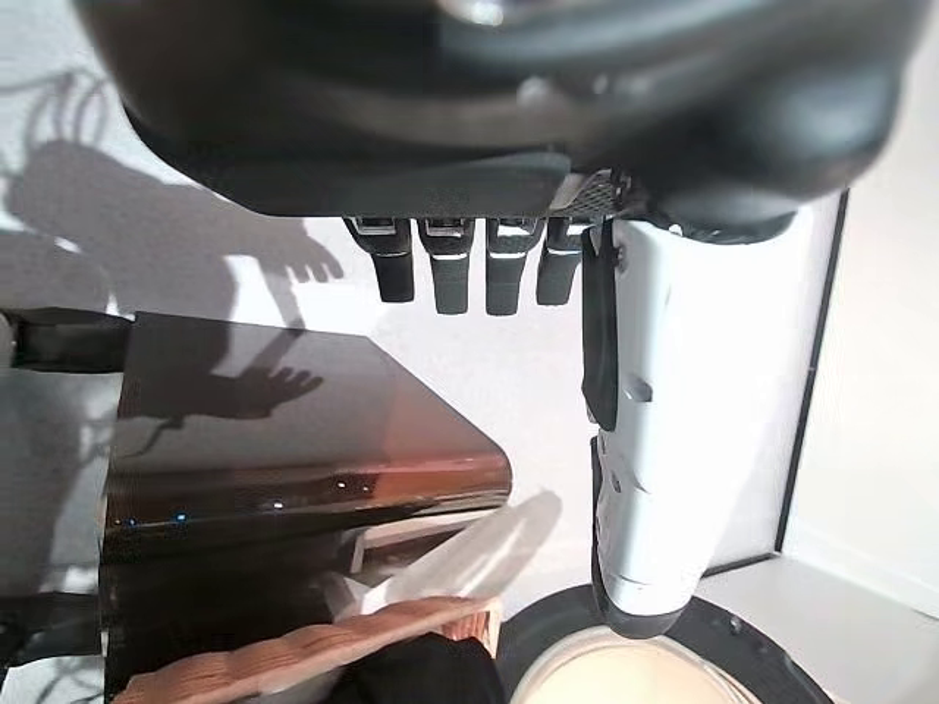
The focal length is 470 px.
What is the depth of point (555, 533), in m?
0.947
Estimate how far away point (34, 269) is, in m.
0.463
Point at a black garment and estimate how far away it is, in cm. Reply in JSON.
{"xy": [432, 668], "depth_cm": 29.1}
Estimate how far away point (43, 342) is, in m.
0.453
